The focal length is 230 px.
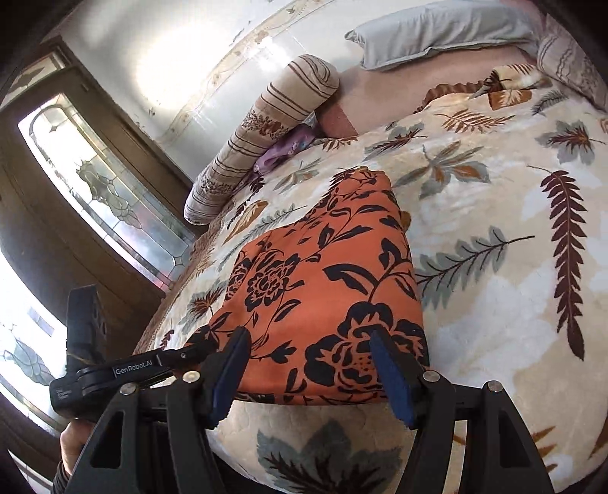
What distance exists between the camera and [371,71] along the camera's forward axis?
0.392 meters

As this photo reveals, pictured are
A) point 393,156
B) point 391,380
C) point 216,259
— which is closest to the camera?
point 391,380

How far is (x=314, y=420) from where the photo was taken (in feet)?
0.523

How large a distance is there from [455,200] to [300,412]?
0.275 metres

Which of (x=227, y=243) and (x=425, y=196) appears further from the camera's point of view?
(x=227, y=243)

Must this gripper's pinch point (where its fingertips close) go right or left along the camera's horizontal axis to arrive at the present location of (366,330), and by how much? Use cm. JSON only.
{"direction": "right", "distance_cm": 3.3}

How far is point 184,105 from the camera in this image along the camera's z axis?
84.7 centimetres

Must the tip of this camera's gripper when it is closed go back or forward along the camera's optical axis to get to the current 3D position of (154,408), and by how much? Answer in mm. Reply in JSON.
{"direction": "back", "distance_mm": 70}

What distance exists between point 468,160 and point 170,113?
1.301 metres

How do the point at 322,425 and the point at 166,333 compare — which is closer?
the point at 322,425

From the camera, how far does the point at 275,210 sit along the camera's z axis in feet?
1.677

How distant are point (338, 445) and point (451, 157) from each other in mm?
383

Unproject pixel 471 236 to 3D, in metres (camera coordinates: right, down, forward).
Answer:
(0.158, -0.029, 0.182)

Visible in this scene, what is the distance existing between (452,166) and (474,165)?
3.4 cm

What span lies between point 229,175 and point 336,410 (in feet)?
2.198

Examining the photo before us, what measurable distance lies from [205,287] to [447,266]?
453 mm

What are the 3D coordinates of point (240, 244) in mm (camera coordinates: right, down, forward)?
(-147, -47, 508)

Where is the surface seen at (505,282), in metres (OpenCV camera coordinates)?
(0.157, 0.013, 0.135)

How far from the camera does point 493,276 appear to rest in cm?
14.5

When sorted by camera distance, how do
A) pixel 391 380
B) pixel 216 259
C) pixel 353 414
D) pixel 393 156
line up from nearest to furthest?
1. pixel 391 380
2. pixel 353 414
3. pixel 393 156
4. pixel 216 259

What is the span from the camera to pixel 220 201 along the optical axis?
0.761 m

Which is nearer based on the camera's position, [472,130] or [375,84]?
[472,130]

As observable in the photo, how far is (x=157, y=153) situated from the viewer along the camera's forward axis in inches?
37.03

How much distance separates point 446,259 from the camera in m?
0.187

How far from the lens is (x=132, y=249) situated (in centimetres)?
85.9

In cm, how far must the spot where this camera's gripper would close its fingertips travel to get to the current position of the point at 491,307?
13.7

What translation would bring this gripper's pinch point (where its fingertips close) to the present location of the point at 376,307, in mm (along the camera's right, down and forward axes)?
(40, -12, 3)
